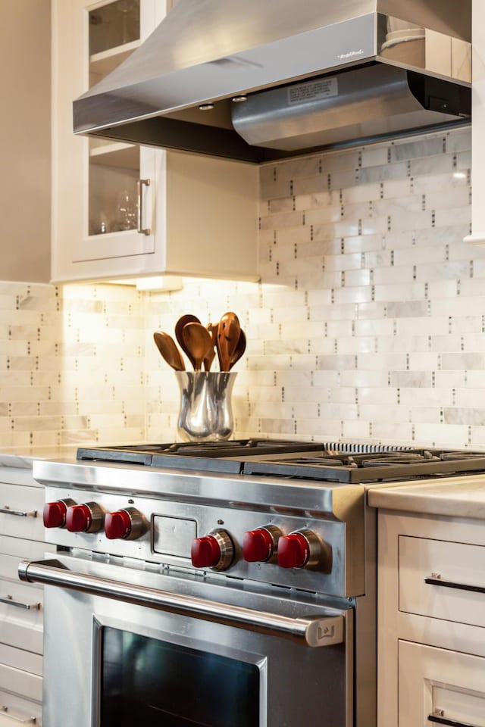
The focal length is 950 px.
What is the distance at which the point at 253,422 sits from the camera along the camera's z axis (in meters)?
2.67

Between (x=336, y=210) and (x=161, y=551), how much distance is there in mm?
1074

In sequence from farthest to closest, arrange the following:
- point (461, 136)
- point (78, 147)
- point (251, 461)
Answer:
point (78, 147) > point (461, 136) > point (251, 461)

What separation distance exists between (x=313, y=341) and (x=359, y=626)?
3.70 ft

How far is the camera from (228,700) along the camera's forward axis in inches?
65.3

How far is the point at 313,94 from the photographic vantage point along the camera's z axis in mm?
2150

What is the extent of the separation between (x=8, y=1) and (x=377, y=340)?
145cm

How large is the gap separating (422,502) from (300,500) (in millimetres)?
199

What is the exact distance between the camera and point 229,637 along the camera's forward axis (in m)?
1.65

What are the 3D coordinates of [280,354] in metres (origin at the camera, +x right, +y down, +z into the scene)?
(0.10, -0.02, 2.60)

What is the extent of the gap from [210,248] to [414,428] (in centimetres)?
74

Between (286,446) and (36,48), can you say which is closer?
(286,446)

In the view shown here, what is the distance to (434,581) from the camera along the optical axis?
145cm

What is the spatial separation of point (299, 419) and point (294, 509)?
995 mm

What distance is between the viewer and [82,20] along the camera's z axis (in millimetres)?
2699

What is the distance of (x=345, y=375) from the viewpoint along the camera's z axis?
2432 millimetres

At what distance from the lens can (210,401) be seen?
248 centimetres

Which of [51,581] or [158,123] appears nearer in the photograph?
[51,581]

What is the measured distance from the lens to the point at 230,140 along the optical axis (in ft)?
8.36

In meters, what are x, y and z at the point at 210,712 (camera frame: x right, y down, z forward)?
(-0.06, 0.62, 1.69)

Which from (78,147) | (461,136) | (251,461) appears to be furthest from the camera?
(78,147)

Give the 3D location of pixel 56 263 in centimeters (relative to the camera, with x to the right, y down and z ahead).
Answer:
(-55, -29, 279)

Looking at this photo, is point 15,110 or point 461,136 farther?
point 15,110
